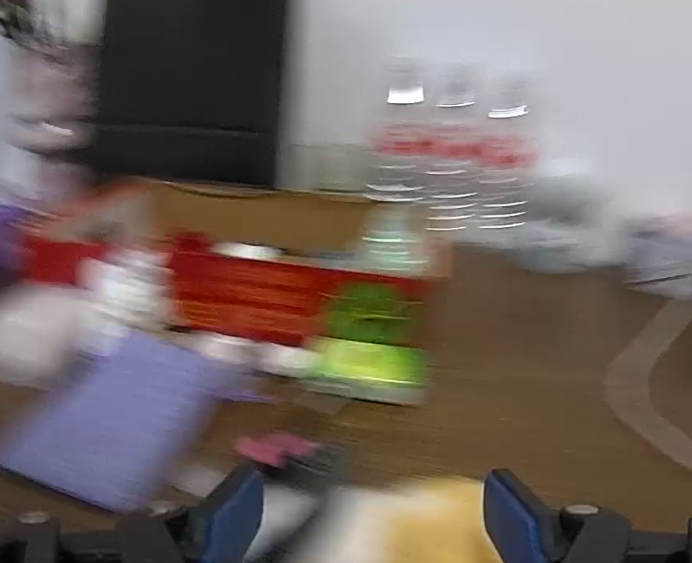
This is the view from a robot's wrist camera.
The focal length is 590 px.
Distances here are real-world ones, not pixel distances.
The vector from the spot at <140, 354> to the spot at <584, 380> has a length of 319 mm.
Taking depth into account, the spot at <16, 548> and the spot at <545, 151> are 704 mm apart.
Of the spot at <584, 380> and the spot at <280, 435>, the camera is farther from the spot at <584, 380>.
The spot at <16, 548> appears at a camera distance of 74 mm.
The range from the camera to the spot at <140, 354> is 374 mm.
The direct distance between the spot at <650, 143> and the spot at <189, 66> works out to 562 mm.
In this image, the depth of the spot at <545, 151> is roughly 684 mm.
